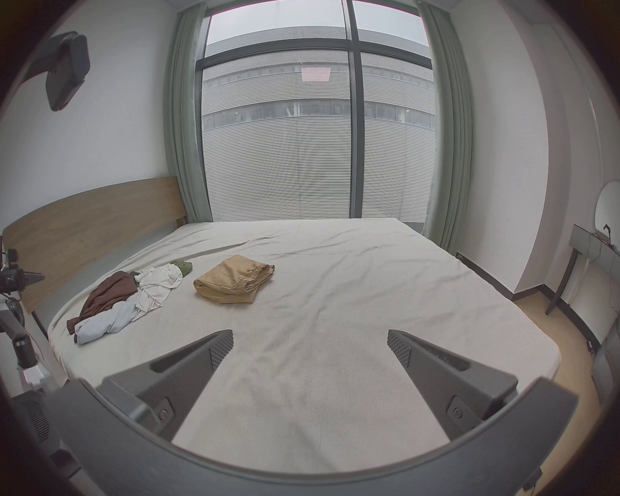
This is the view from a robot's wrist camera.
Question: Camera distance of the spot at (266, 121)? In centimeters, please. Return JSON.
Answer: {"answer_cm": 119.9}

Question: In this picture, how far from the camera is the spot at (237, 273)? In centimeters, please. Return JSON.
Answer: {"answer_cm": 54.3}

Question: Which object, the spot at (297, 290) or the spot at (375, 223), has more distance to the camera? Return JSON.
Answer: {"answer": "spot at (375, 223)"}

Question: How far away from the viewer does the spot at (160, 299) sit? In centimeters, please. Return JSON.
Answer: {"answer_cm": 45.8}

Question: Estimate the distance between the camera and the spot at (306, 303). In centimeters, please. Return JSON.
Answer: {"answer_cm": 48.1}

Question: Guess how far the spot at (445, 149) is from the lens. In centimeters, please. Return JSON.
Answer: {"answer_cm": 102.0}

